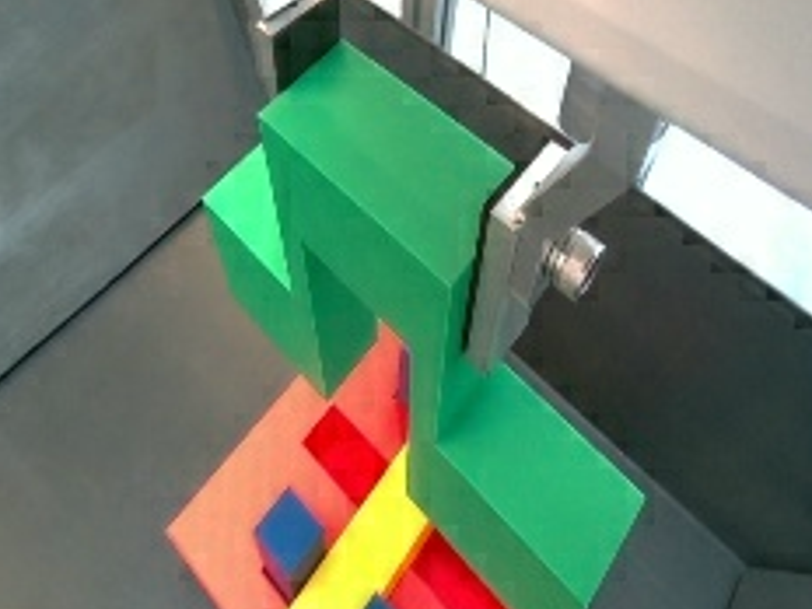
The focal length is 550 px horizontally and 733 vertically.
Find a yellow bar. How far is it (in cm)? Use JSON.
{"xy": [390, 530], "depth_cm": 34.2}
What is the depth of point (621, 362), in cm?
41.5
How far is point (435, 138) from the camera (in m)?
0.13
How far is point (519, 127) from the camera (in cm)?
38.0
